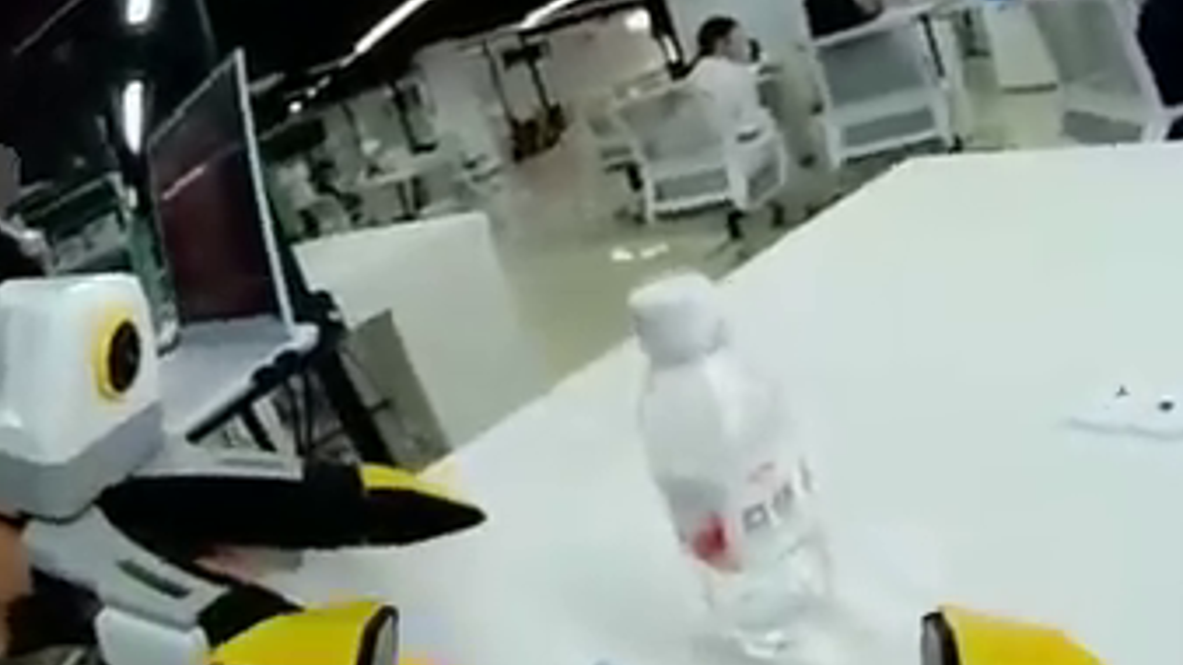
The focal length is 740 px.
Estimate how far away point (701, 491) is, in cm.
26.8
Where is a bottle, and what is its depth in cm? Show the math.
Position in the image: (729, 470)
Edges: (662, 488), (792, 438)
Apparent size = sqrt((792 - 662)^2 + (488 - 438)^2) = 139 px
Physical size ≈ 5.4 cm
Depth = focal length * physical size / apparent size = 740 * 5.4 / 139 = 28.7 cm
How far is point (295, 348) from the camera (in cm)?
54.5
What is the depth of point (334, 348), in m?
0.740
